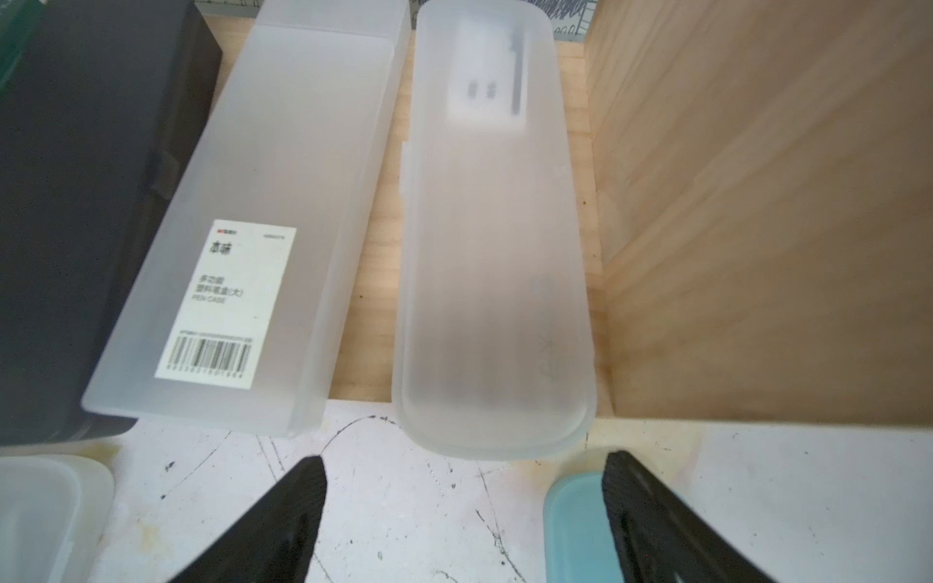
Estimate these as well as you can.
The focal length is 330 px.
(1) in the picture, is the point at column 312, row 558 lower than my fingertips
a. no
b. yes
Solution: b
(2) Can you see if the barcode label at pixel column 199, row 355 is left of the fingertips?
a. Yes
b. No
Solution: a
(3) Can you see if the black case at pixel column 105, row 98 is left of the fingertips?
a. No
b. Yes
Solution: b
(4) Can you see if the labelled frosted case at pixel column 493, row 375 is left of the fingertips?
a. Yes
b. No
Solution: b
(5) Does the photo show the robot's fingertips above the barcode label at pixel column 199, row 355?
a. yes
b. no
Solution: b
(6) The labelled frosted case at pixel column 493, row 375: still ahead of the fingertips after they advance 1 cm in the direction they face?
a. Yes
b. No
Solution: a
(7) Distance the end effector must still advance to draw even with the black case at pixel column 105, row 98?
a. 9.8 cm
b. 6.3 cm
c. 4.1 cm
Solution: a
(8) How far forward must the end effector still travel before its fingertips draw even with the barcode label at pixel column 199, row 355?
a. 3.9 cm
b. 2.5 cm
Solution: b
